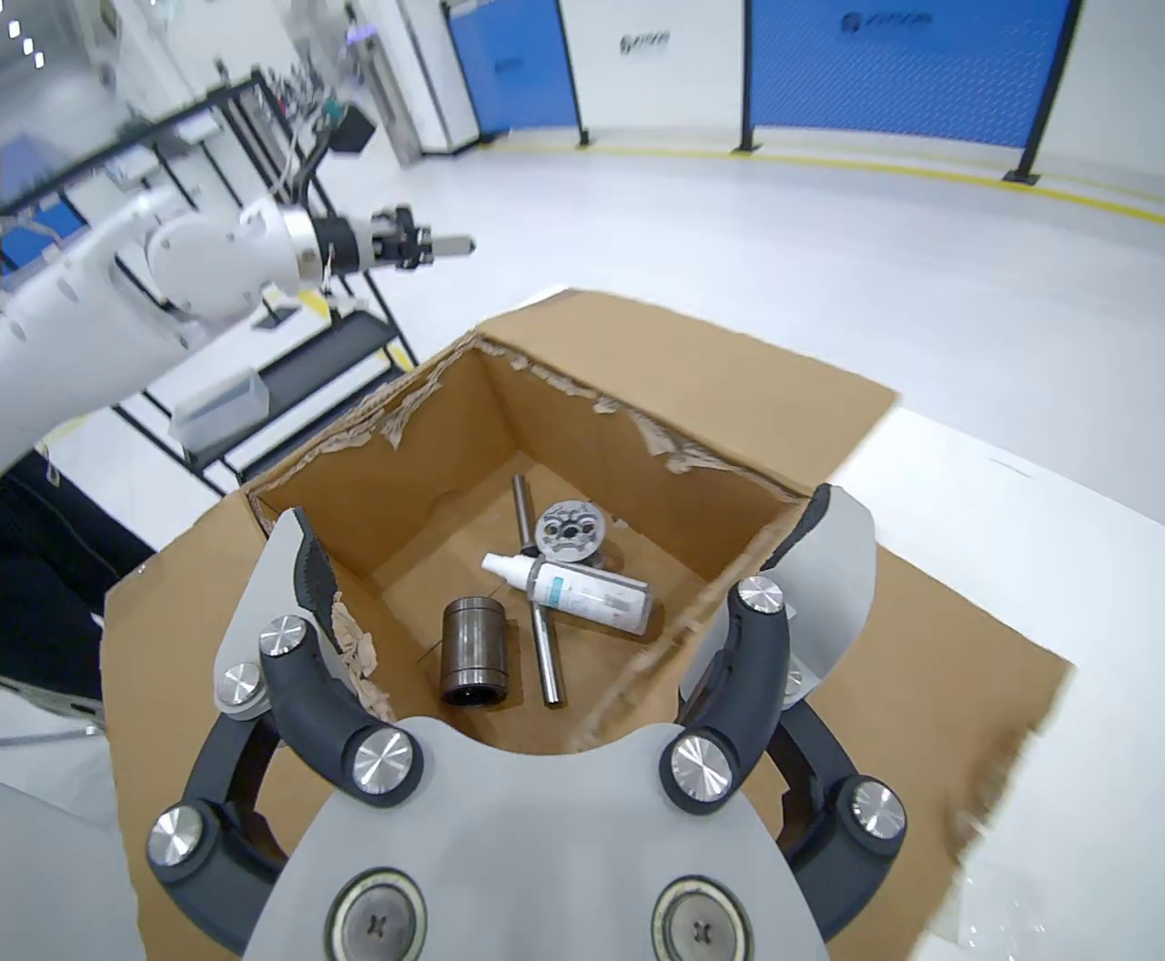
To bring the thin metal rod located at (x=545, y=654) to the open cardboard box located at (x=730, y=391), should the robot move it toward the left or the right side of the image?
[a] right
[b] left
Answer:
a
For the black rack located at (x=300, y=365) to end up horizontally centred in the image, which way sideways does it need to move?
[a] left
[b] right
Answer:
b
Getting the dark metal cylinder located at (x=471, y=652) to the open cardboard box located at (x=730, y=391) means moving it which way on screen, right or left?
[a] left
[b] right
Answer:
b
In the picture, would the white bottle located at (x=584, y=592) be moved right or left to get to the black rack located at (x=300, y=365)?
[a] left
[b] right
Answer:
a
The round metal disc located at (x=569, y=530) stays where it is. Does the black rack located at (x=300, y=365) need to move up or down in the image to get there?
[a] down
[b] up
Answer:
a
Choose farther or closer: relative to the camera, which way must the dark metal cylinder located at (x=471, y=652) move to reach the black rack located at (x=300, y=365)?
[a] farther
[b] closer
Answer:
a
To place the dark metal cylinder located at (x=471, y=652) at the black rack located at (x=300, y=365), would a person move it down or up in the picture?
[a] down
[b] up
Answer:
b
